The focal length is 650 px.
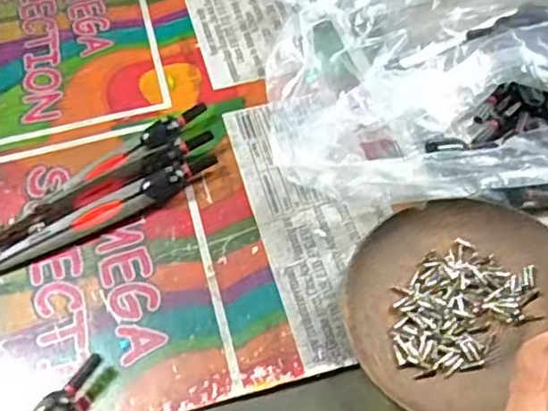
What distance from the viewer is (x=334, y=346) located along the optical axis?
0.293m

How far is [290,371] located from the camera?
28.8 centimetres

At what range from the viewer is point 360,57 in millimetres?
420

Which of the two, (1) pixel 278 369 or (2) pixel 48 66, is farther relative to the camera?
(2) pixel 48 66

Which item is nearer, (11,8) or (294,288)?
(294,288)

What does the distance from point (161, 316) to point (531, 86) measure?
247 mm

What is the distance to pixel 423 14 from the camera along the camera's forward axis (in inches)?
16.71

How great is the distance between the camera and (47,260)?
337mm

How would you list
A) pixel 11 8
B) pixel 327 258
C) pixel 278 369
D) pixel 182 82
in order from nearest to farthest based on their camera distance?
pixel 278 369 < pixel 327 258 < pixel 182 82 < pixel 11 8

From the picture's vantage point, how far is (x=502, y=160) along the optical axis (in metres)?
0.344

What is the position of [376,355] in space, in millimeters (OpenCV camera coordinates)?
(45, 65, 281)

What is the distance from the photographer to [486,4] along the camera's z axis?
42.6cm

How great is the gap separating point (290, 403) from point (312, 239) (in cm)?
8.6

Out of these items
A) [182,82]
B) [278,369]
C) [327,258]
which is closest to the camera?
[278,369]

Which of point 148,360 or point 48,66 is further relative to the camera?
point 48,66

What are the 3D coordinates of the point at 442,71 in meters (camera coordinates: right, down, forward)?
(0.107, -0.085, 0.402)

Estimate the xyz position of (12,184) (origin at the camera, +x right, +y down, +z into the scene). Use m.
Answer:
(-0.145, -0.012, 0.371)

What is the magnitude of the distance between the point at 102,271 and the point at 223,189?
0.076 m

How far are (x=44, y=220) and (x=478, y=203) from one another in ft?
0.729

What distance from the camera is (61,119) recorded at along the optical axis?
40.2 centimetres

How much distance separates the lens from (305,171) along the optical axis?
33.0 cm

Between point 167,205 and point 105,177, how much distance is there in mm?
36

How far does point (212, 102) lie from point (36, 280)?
0.144 m
